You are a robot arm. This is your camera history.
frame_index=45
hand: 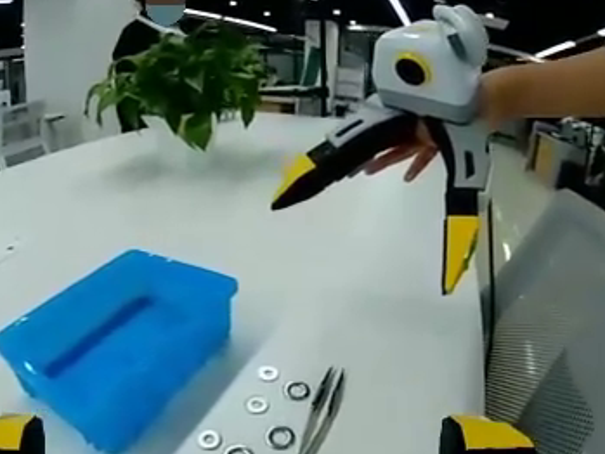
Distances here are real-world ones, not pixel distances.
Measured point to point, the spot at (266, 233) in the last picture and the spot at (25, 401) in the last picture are 37 cm apart.
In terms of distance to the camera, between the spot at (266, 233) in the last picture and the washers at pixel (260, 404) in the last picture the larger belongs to the spot at (266, 233) in the last picture.
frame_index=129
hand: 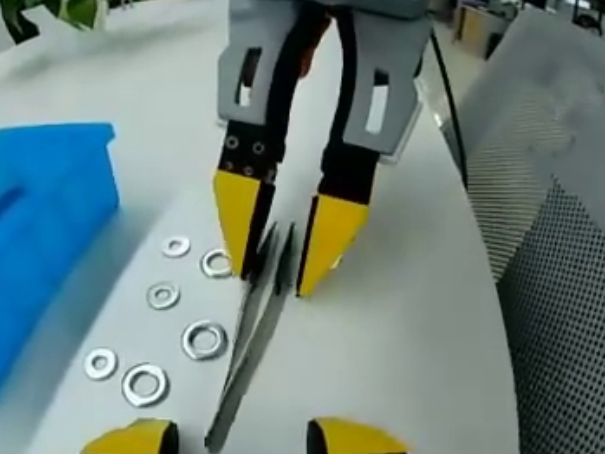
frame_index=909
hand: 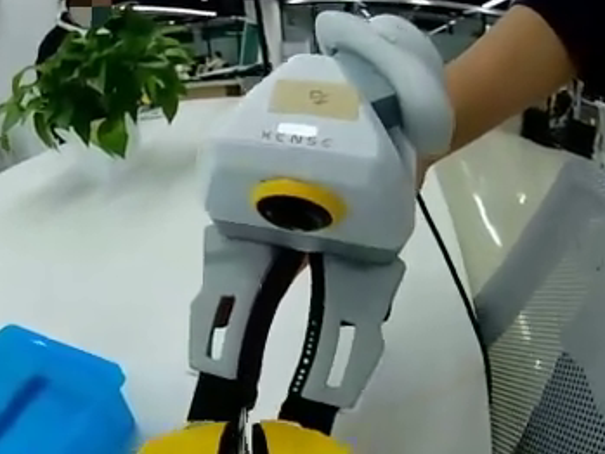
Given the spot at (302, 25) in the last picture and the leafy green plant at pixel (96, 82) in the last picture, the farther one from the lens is the spot at (302, 25) in the last picture.
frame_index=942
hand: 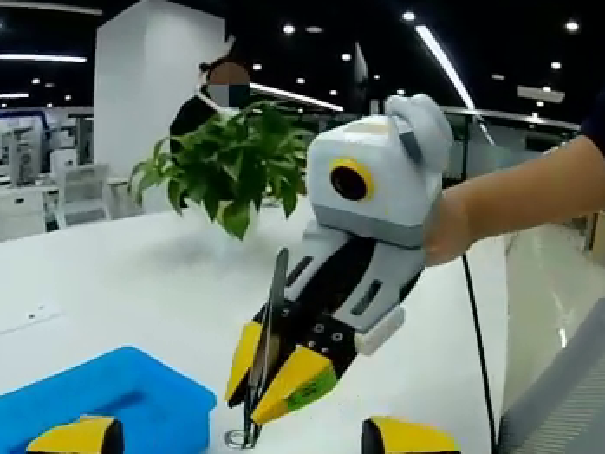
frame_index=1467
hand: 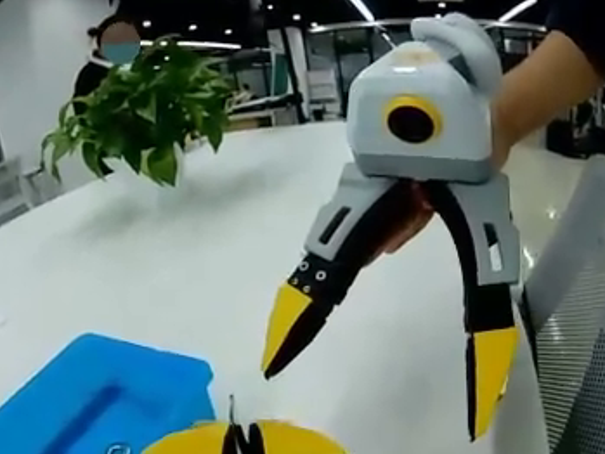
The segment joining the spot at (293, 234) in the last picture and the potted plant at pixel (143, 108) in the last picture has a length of 33 cm.
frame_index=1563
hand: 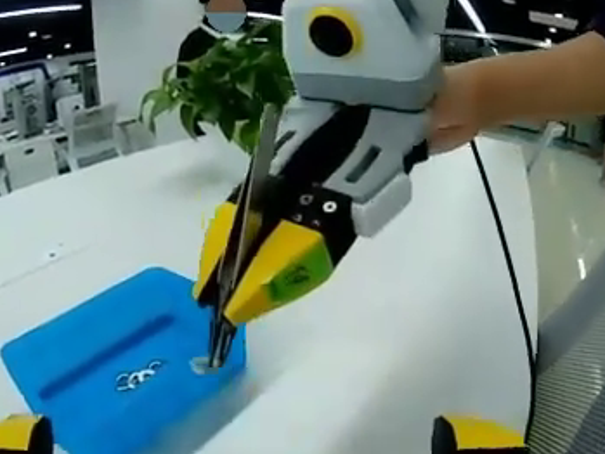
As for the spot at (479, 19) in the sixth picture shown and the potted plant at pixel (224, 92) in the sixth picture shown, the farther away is the spot at (479, 19) in the sixth picture shown.
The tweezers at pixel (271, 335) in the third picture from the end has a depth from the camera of 19 cm.
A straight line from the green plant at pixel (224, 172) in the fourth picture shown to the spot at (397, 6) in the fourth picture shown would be 379 cm long.
